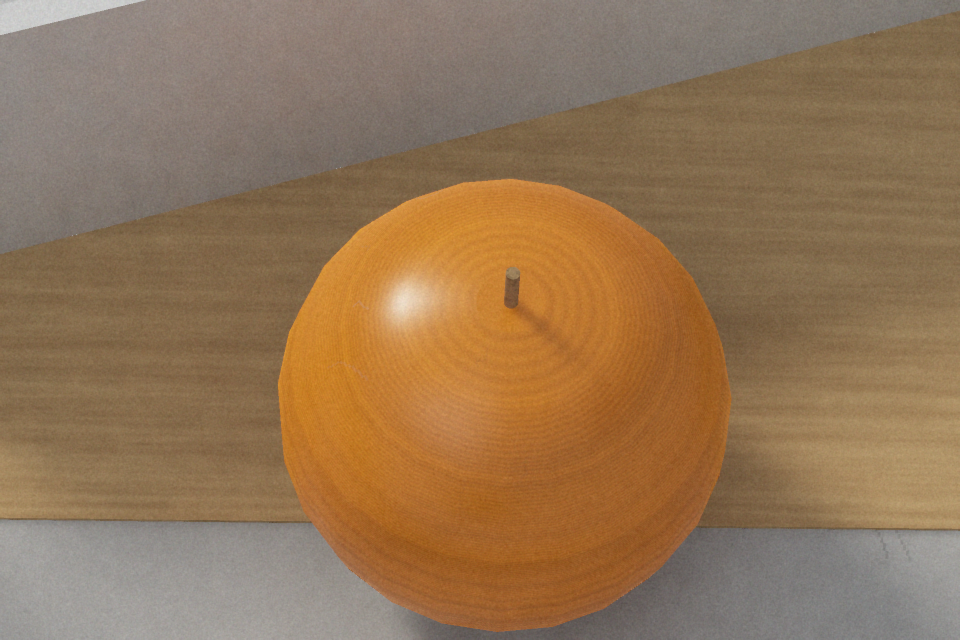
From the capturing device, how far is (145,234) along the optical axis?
56.2cm

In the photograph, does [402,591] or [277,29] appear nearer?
[402,591]

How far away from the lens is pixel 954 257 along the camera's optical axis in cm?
56.4

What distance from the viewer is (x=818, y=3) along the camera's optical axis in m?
0.57

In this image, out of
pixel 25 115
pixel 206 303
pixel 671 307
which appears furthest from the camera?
pixel 206 303

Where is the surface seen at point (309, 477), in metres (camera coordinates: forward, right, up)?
(0.481, -0.031, -0.028)

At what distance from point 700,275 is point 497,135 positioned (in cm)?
5.5

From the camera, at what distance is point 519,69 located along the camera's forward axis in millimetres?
560

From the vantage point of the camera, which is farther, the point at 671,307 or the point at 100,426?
the point at 100,426

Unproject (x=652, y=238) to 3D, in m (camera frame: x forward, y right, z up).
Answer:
(0.493, 0.032, 0.015)

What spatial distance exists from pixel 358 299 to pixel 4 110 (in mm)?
89

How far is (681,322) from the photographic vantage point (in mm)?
479

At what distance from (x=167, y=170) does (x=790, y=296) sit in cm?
13.2

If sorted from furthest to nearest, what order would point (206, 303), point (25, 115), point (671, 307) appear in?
point (206, 303), point (25, 115), point (671, 307)

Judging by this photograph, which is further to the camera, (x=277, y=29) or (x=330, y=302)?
(x=277, y=29)

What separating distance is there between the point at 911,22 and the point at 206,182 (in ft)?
0.53

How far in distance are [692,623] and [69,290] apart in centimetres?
14.6

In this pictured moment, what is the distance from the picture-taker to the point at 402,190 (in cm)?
56.9

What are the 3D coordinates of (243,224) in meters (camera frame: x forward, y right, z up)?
(0.564, -0.050, 0.020)

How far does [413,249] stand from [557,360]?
35mm

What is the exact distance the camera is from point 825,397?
0.55 m

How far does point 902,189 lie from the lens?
57.2 centimetres

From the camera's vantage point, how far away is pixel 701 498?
0.48m
